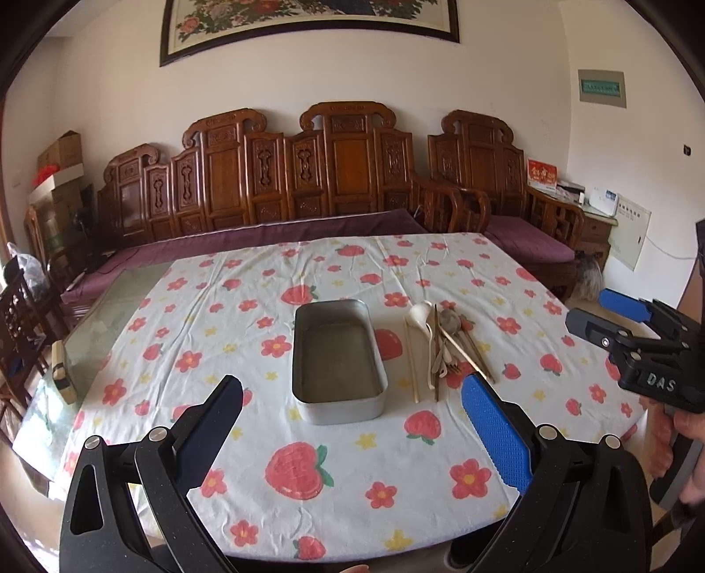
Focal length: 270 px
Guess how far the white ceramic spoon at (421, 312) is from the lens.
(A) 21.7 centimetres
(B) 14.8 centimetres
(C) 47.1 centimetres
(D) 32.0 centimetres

C

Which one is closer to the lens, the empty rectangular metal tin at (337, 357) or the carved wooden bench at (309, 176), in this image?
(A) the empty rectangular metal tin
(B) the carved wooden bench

A

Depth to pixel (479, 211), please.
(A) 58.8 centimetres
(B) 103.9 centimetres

B

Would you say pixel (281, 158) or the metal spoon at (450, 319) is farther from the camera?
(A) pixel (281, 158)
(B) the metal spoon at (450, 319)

A

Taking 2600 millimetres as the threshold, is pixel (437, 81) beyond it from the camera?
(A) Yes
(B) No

B

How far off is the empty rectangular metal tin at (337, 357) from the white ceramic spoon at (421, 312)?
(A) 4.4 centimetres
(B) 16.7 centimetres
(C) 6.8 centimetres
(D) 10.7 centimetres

B

